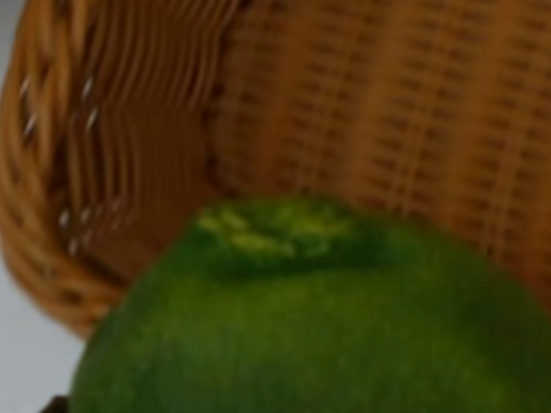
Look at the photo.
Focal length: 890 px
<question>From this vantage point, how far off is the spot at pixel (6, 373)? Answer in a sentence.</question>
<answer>The distance from the camera to the spot at pixel (6, 373) is 9.6 inches.</answer>
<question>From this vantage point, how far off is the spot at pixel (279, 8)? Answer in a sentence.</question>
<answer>The distance from the camera to the spot at pixel (279, 8) is 9.1 inches.</answer>
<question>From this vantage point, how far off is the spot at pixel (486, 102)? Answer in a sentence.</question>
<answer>The distance from the camera to the spot at pixel (486, 102) is 9.1 inches.</answer>
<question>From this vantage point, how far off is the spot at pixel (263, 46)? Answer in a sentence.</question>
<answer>The distance from the camera to the spot at pixel (263, 46) is 9.0 inches.</answer>
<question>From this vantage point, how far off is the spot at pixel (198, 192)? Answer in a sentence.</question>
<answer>The distance from the camera to the spot at pixel (198, 192) is 8.7 inches.</answer>
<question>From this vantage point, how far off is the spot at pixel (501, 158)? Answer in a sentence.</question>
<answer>The distance from the camera to the spot at pixel (501, 158) is 9.1 inches.</answer>
